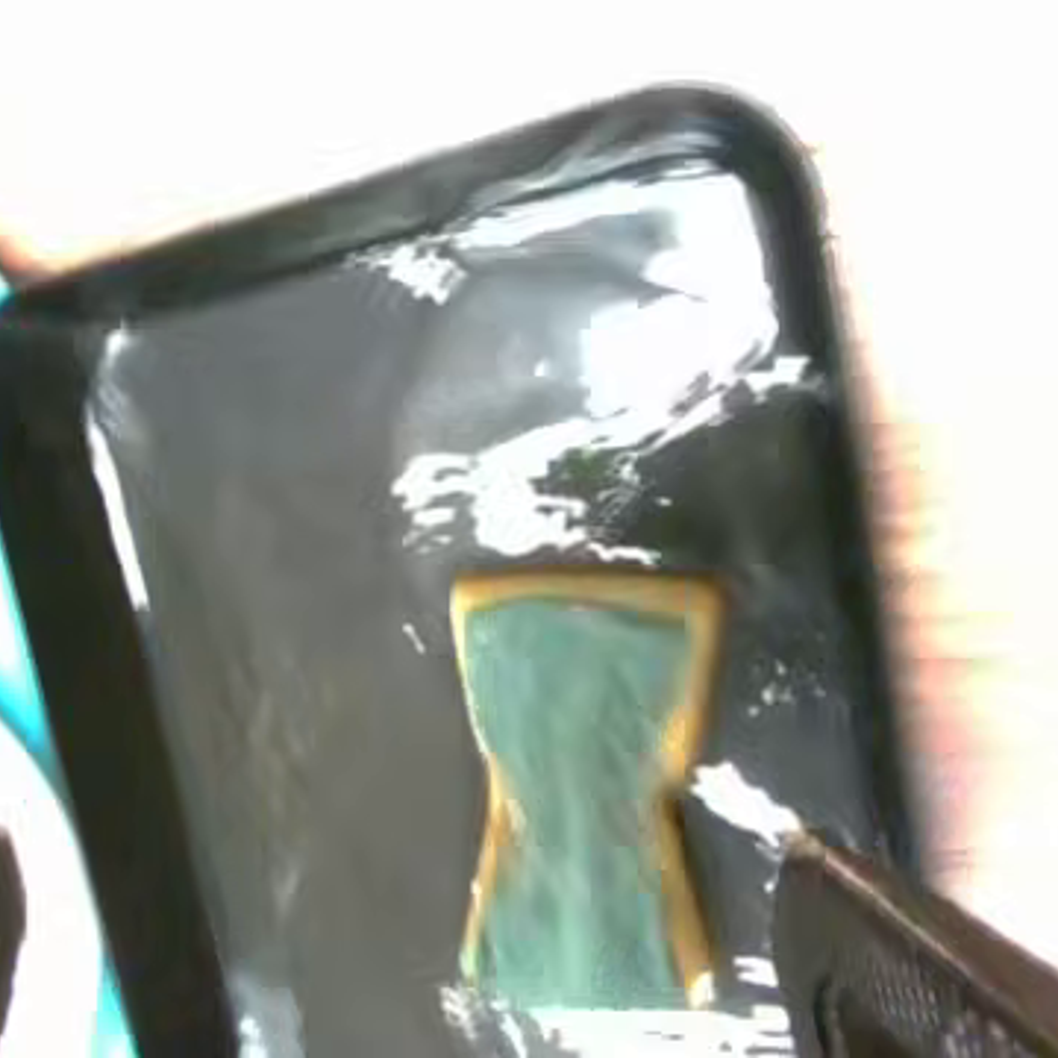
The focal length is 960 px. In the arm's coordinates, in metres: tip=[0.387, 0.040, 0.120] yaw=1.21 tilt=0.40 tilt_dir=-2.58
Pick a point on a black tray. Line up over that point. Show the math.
Black tray: pixel (307, 368)
Spot straight below the gripper: (574, 583)
Offset right in the image: about -0.066 m
Offset up in the image: about 0.046 m
Image right, in the arm's axes = (cos(yaw), sin(yaw)) = (cos(1.21), sin(1.21)) = (0.353, 0.936)
Image up, in the arm's axes = (-sin(yaw), cos(yaw)) = (-0.936, 0.353)
Move = offset right * image right + offset up * image up = -0.066 * (0.353, 0.936) + 0.046 * (-0.936, 0.353) = (-0.066, -0.046) m
Target = tip + move = (0.387, 0.040) + (-0.066, -0.046) = (0.321, -0.006) m
Distance to move = sqrt((-0.066)^2 + (-0.046)^2) = 0.080 m
Lined up already (within 0.02 m)? 0.080 >= 0.02, so no
